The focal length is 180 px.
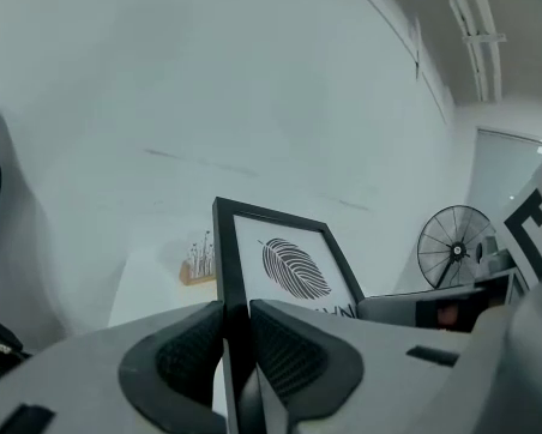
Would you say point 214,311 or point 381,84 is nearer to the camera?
point 214,311

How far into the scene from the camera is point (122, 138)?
333mm

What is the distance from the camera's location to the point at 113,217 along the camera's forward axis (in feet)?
1.228

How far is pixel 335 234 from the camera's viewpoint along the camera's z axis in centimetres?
86.7

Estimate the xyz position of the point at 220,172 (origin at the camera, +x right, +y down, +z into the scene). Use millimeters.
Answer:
(-144, -131, 496)

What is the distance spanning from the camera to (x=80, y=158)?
287 mm

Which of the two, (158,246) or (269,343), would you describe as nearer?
(269,343)

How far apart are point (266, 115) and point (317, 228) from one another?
44.9 centimetres

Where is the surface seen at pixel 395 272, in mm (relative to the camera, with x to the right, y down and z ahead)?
(1225, 536, 1629)

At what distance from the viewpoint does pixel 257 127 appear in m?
0.510

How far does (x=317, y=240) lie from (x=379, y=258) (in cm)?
133.6

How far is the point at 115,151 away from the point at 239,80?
0.389 meters

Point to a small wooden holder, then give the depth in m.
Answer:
(199, 264), 0.455 m

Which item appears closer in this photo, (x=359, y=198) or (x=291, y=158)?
(x=291, y=158)

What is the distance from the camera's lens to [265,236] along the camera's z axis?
0.161 metres

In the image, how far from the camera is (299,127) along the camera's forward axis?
1.912 ft

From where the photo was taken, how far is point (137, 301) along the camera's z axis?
303 mm

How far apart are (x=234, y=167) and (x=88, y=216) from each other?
17.48 inches
